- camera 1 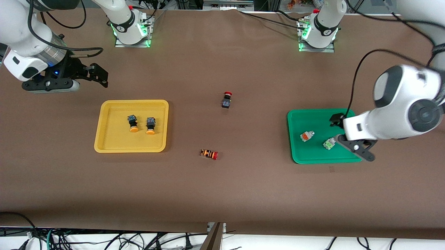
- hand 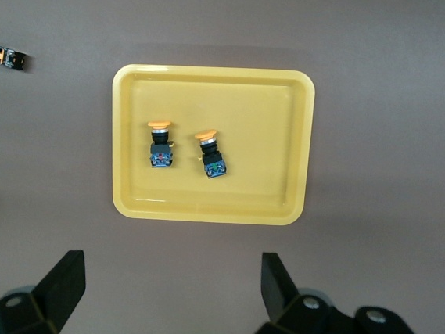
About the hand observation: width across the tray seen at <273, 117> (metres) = 0.33
